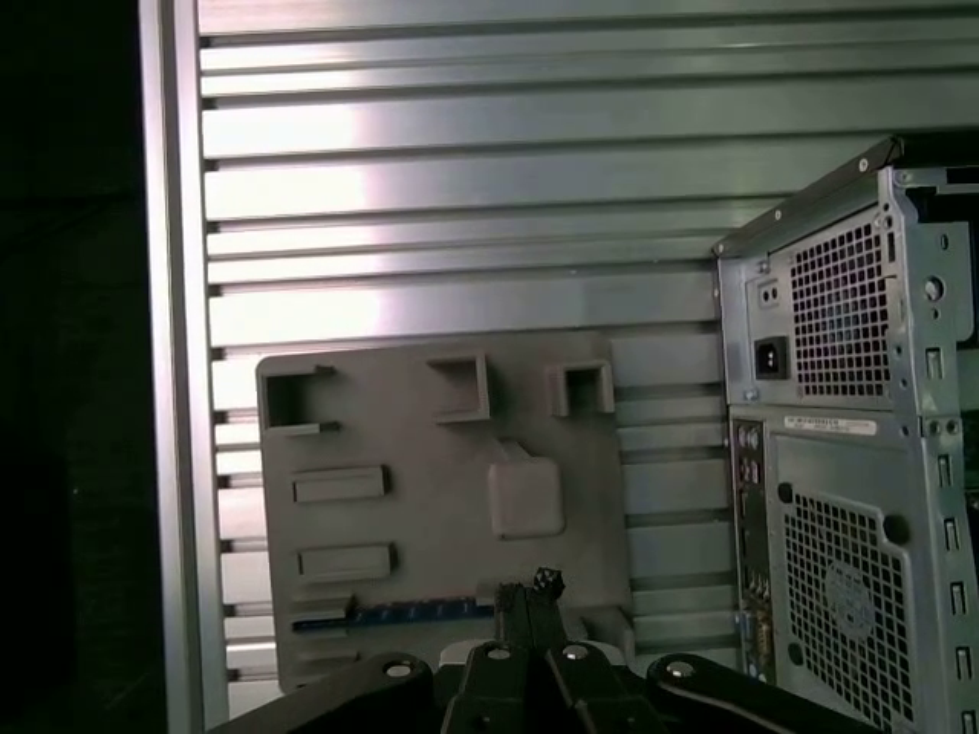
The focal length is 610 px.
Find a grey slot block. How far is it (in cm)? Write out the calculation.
Pixel: (331, 485)
Edge pixels: (294, 488), (383, 481)
Size in pixels = √((383 - 294)² + (488 - 481)²) = 89 px
True size ≈ 5.3 cm
Distance = focal length · true size / size in pixels = 610 · 5.3 / 89 = 36.3 cm
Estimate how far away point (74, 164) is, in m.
1.19
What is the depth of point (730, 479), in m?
0.38
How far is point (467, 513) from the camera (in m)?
0.37
